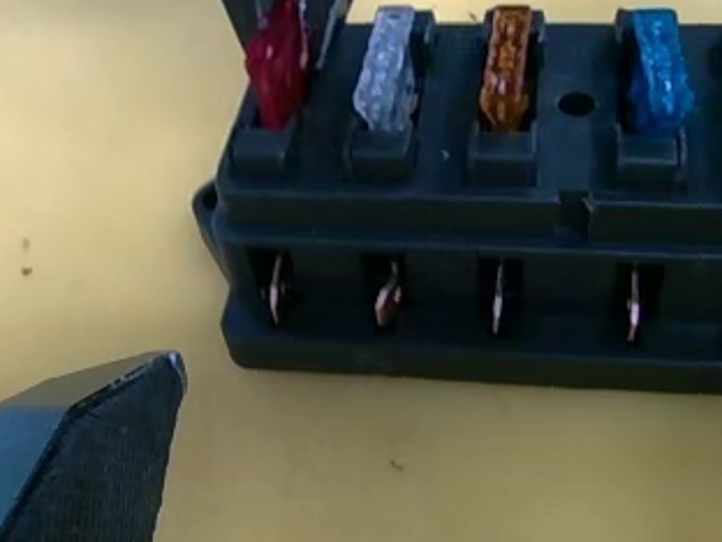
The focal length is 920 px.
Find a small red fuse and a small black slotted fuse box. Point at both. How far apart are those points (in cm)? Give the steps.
Small red fuse: pixel (276, 47), depth ≈ 11.0 cm
Small black slotted fuse box: pixel (637, 202), depth ≈ 10.6 cm
Gap in the image plane ≈ 4.7 cm
Depth gap = 11.0 - 10.6 = 0.4 cm
Straight-line distance = √(gap in the image plane² + depth gap²) = √(4.7² + 0.4²) = 4.7 cm
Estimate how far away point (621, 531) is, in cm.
11.2
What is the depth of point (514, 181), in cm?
10.8
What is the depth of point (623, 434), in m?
0.121
